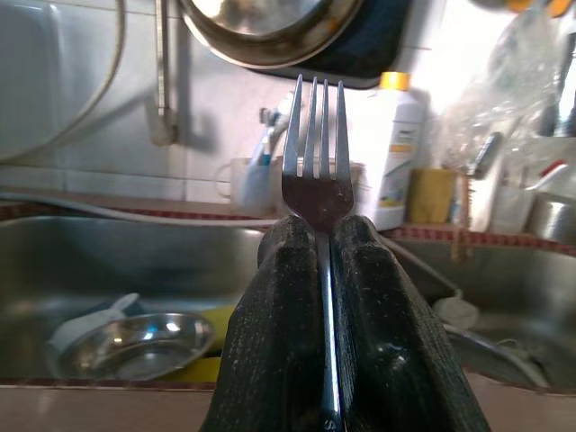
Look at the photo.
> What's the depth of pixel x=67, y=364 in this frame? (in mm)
347 mm
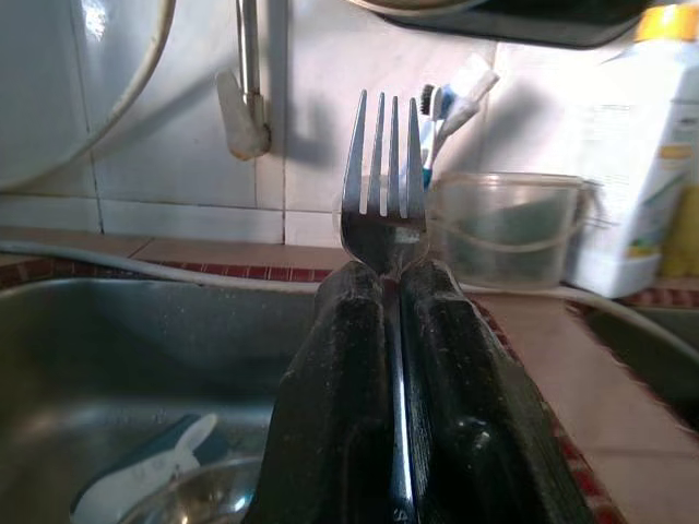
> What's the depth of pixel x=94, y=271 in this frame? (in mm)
379 mm
